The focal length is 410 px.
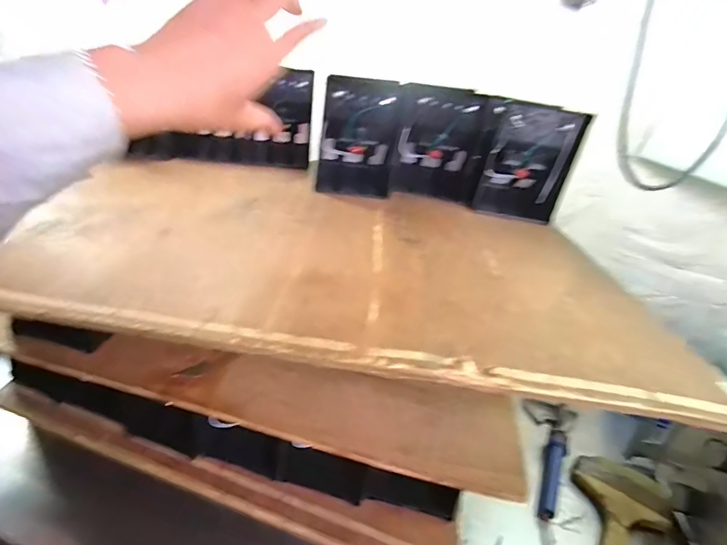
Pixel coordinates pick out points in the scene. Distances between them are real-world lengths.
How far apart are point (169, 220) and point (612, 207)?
762 millimetres

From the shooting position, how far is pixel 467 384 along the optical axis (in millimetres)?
248

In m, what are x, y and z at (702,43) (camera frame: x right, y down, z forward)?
(0.493, -0.338, 0.659)

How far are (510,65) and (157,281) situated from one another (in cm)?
70.7

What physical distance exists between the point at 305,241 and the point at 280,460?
27.3 cm

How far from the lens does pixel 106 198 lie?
15.89 inches

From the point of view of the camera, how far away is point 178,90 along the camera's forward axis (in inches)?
9.06

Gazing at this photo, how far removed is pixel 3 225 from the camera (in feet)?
0.624

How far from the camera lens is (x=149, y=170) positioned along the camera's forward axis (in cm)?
51.4

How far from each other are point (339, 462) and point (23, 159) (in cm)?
42.3

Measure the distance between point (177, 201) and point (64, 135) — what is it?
0.249m

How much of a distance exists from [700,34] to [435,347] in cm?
71.1

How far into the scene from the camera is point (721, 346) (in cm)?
67.1

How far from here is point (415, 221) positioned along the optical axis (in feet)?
1.517

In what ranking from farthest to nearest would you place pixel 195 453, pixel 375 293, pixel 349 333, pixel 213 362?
pixel 195 453, pixel 213 362, pixel 375 293, pixel 349 333

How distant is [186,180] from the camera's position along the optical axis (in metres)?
0.494

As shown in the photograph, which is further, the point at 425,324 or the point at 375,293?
the point at 375,293

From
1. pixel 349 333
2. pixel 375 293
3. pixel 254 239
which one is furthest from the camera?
pixel 254 239

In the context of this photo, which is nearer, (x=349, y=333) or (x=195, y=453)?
(x=349, y=333)

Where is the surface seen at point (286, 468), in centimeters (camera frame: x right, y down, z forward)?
(-9.2, 23.0, 47.0)

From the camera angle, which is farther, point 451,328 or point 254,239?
point 254,239

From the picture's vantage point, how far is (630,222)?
30.79 inches

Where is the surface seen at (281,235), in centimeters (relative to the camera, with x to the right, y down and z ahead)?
(-8.0, -3.5, 38.1)
